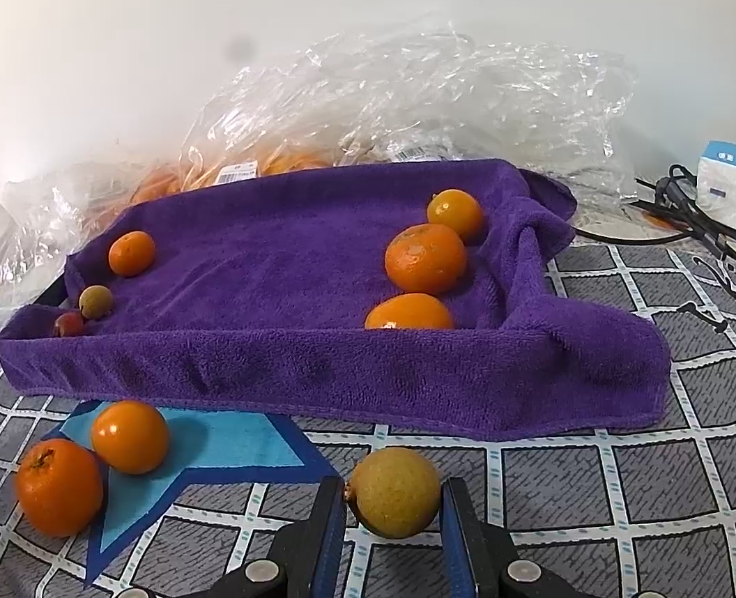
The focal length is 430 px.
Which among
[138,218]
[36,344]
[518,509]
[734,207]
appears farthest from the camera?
[138,218]

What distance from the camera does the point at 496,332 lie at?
14.0 cm

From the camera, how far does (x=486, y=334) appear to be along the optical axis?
0.458 ft

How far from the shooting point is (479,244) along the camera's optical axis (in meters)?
0.250

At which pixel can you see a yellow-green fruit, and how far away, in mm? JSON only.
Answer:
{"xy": [395, 491], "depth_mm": 101}

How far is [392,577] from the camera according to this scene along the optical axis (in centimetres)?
10.9

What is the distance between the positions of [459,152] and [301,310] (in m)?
0.201

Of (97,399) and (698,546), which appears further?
(97,399)

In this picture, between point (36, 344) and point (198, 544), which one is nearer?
point (198, 544)

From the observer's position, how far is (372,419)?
0.160m

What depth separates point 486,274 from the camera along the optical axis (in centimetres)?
21.5

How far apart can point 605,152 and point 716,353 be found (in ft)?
0.818

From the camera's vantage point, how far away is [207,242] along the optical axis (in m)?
0.333

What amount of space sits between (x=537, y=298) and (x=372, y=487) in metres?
0.094

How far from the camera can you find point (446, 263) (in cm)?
20.7

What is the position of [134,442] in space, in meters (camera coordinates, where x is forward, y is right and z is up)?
(0.146, -0.094, -0.053)

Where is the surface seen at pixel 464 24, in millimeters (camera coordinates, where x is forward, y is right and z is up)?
(379, 93, 296)

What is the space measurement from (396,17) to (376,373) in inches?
16.08
